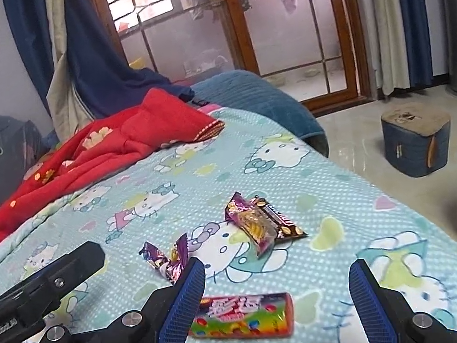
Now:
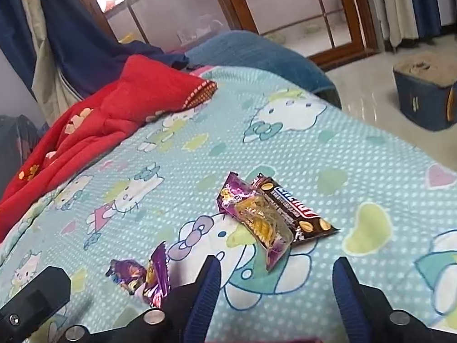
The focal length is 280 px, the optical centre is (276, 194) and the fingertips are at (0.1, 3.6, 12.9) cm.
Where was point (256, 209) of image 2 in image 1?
[252, 216]
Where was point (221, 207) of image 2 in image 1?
[227, 215]
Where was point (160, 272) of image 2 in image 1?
[181, 253]
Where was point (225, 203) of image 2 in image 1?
[231, 212]
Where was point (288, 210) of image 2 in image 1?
[275, 219]
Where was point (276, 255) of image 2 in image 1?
[265, 245]
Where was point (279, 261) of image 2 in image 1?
[266, 250]
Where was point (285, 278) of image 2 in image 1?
[269, 263]
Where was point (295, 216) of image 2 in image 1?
[279, 223]
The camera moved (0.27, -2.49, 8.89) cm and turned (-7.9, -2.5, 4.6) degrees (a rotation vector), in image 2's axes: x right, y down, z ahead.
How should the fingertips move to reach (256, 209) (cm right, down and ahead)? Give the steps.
In image 1: (252, 216)
Lens distortion: small
Corrected for the turn = (252, 216) rotated by (7.9, 2.5, -4.6) degrees = (265, 179)
Disparity in y = 179 - 209 = -30 px
Pixels from centre = 179 - 194 = -15 px
Depth = (focal length × move down - pixels from centre × move ahead) / disparity = (280 × (-2.49) - (-15) × 8.89) / (-30) = (-697.2 - (-133.35)) / (-30) = -563.85 / (-30) = 18.8 cm
Right of the camera = (x - centre x) × depth / focal length = (256 - 276) × 18.8 / 280 = -1.3 cm
Down from the camera = (y - centre y) × depth / focal length = (209 - 194) × 18.8 / 280 = 1.0 cm
From the fingertips = (right, down, depth) - fingertips = (-1.3, 1.0, 18.8) - (0.1, 3.6, 12.9) = (-1.4, -2.6, 5.9) cm
Between the fingers? no
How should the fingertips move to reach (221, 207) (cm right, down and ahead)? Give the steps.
In image 1: (227, 215)
Lens distortion: small
Corrected for the turn = (227, 215) rotated by (7.9, 2.5, -4.6) degrees = (240, 180)
Disparity in y = 180 - 207 = -27 px
Pixels from centre = 180 - 194 = -14 px
Depth = (focal length × move down - pixels from centre × move ahead) / disparity = (280 × (-2.49) - (-14) × 8.89) / (-27) = (-697.2 - (-124.46)) / (-27) = -572.74 / (-27) = 21.2 cm
Right of the camera = (x - centre x) × depth / focal length = (221 - 276) × 21.2 / 280 = -4.2 cm
Down from the camera = (y - centre y) × depth / focal length = (207 - 194) × 21.2 / 280 = 1.0 cm
From the fingertips = (right, down, depth) - fingertips = (-4.2, 1.0, 21.2) - (0.1, 3.6, 12.9) = (-4.3, -2.6, 8.3) cm
Between the fingers? no
